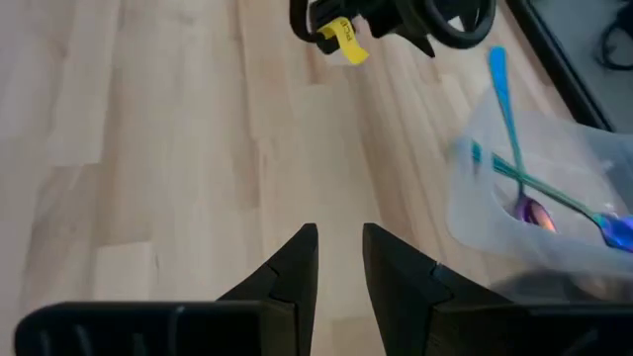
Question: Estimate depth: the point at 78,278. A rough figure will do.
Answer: 25 centimeters.

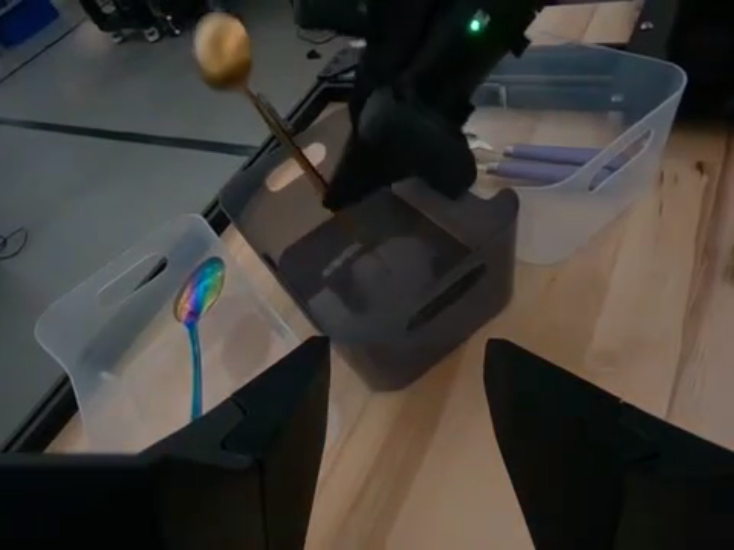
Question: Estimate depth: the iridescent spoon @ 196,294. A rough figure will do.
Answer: 37 centimeters.

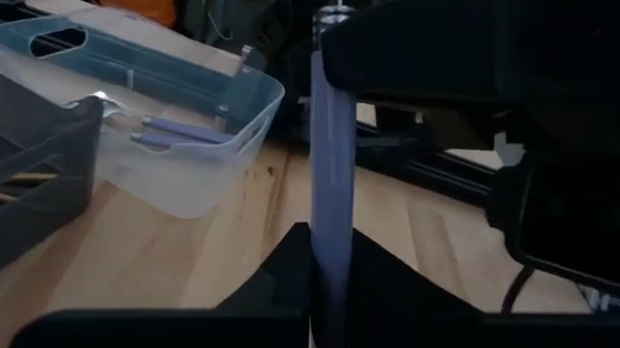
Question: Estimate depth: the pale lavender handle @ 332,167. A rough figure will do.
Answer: 8 centimeters.

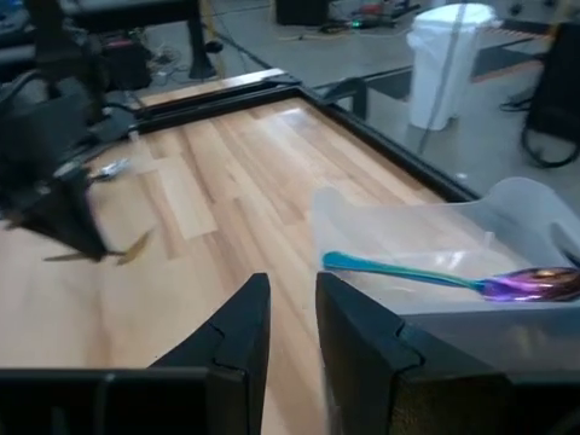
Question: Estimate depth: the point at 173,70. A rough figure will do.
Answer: 342 centimeters.

